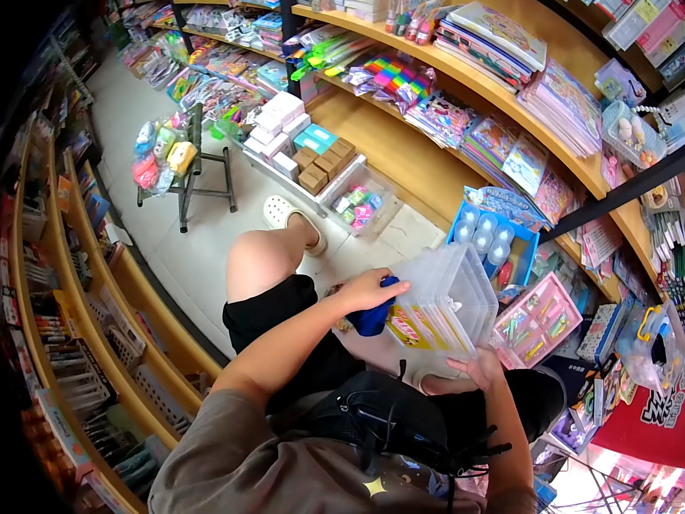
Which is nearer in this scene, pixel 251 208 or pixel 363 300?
pixel 363 300

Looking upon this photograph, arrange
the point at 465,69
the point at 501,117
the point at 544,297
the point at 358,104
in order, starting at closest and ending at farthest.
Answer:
the point at 465,69
the point at 501,117
the point at 544,297
the point at 358,104

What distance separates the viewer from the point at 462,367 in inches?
18.86

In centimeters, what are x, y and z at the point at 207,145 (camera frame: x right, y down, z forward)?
(-64.9, -50.9, 103.7)

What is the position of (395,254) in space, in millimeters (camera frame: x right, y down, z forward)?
(183, -7, 907)

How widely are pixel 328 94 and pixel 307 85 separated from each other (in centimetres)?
10.5

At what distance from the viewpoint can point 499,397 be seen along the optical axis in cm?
36.1

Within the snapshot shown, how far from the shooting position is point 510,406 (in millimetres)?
341

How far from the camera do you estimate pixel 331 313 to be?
398 mm

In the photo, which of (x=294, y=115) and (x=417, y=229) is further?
(x=417, y=229)

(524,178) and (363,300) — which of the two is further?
(524,178)

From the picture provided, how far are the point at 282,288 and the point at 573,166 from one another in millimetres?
604

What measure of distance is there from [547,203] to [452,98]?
0.392m

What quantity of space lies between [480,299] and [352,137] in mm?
698

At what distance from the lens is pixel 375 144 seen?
87.7cm

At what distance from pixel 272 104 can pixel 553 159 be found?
34.97 inches

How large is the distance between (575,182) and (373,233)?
706 mm

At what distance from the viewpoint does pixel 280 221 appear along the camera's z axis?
2.723 ft

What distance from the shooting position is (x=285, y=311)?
40.4 cm

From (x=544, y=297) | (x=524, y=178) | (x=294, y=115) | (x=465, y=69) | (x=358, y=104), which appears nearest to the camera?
(x=465, y=69)

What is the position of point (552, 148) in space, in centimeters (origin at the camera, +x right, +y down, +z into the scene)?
(41.1, -22.5, 36.9)

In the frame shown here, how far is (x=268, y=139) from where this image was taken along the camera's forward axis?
790 mm

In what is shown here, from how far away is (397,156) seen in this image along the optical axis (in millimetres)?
870
